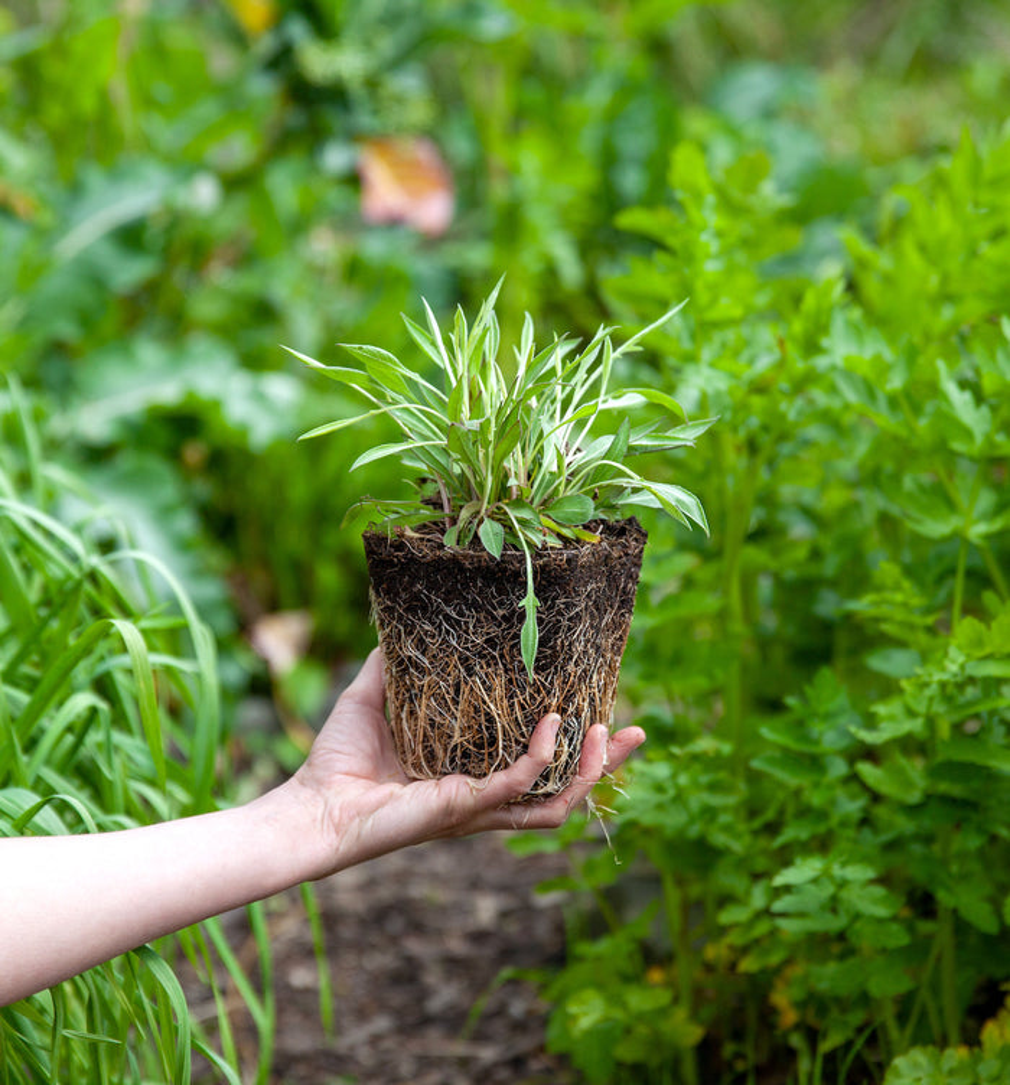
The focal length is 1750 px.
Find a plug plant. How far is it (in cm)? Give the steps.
Pixel: (508, 528)
Endpoints: (486, 771), (499, 282)
Apparent size = sqrt((499 - 486)^2 + (771 - 282)^2) = 489 px
Physical size: about 20.0 cm
Depth = focal length * physical size / apparent size = 1750 * 20.0 / 489 = 71.6 cm
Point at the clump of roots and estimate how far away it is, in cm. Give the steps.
Pixel: (484, 648)
Endpoints: (388, 691), (634, 596)
Apparent size = sqrt((634 - 388)^2 + (691 - 596)^2) = 264 px
Physical size: about 10.7 cm
Depth = focal length * physical size / apparent size = 1750 * 10.7 / 264 = 70.9 cm
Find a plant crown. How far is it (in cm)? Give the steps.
Pixel: (514, 437)
Endpoints: (286, 348), (699, 501)
Apparent size = sqrt((699 - 286)^2 + (501 - 348)^2) = 440 px
Physical size: about 18.2 cm
Depth = focal length * physical size / apparent size = 1750 * 18.2 / 440 = 72.4 cm
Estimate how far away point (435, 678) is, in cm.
71.7
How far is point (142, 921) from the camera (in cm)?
66.5
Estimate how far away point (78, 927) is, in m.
0.65
